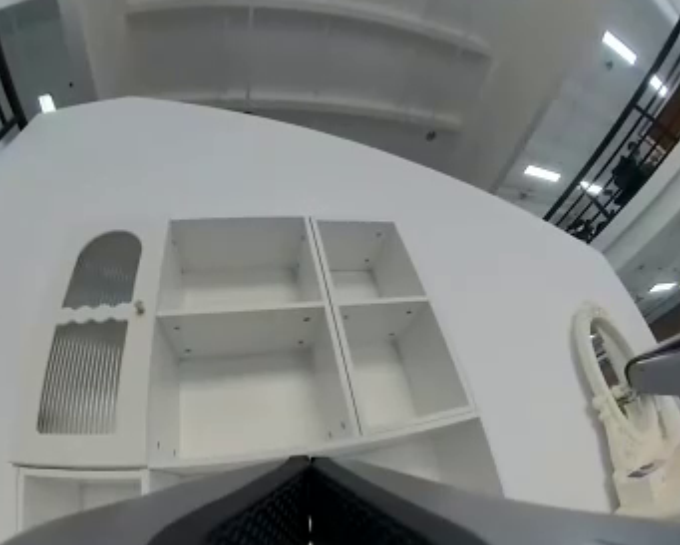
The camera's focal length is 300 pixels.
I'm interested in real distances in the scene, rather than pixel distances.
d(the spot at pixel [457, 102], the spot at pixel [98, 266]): 565 centimeters
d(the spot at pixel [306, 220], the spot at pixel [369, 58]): 431 centimeters
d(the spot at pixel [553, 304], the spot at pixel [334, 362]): 123 centimeters
